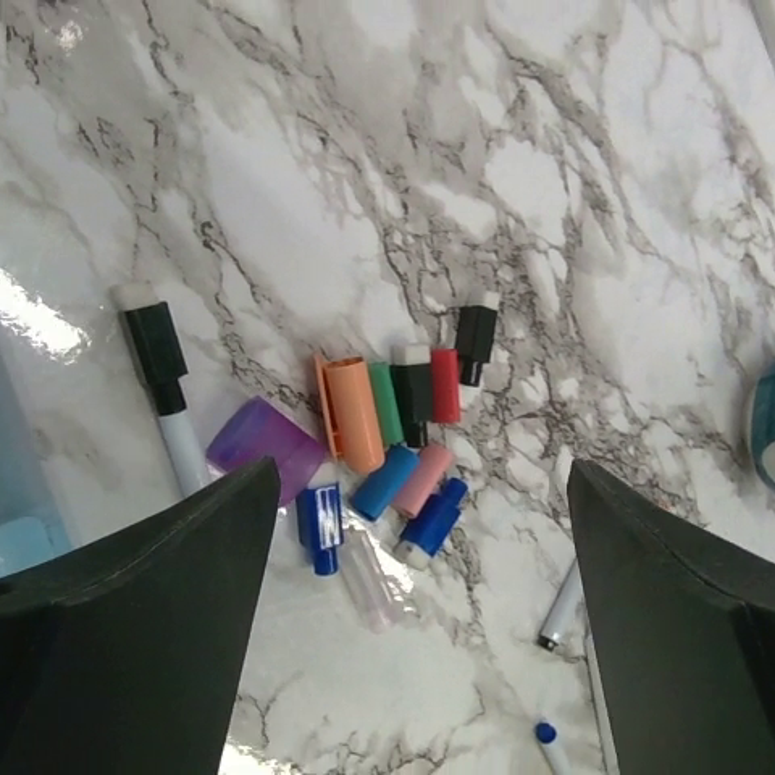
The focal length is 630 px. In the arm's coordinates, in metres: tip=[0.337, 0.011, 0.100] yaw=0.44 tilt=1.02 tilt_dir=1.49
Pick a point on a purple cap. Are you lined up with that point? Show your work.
Purple cap: at (257, 431)
Spot straight below the gripper: (285, 444)
Offset right in the picture ≈ -0.010 m
Offset up in the picture ≈ 0.006 m
Picture right, in the arm's axes = (cos(yaw), sin(yaw)) = (cos(0.44), sin(0.44)) = (0.905, 0.426)
Picture up, in the arm's axes = (-sin(yaw), cos(yaw)) = (-0.426, 0.905)
Move = offset right × picture right + offset up × picture up = -0.010 × (0.905, 0.426) + 0.006 × (-0.426, 0.905) = (-0.012, 0.001) m
New position = tip + move = (0.337, 0.011) + (-0.012, 0.001) = (0.325, 0.012) m
Distance to move = √((-0.012)² + 0.001²) = 0.012 m
Lined up (within 0.02 m)? 0.012 < 0.02, so yes
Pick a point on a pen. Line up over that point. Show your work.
Pen: at (146, 315)
Spot straight below the gripper: (285, 444)
Offset right in the picture ≈ -0.042 m
Offset up in the picture ≈ 0.042 m
Picture right, in the arm's axes = (cos(yaw), sin(yaw)) = (cos(0.44), sin(0.44)) = (0.905, 0.426)
Picture up, in the arm's axes = (-sin(yaw), cos(yaw)) = (-0.426, 0.905)
Move = offset right × picture right + offset up × picture up = -0.042 × (0.905, 0.426) + 0.042 × (-0.426, 0.905) = (-0.056, 0.020) m
New position = tip + move = (0.337, 0.011) + (-0.056, 0.020) = (0.281, 0.031) m
Distance to move = √((-0.056)² + 0.020²) = 0.059 m
Lined up before the move (within 0.02 m)? 0.059 ≥ 0.02, so no
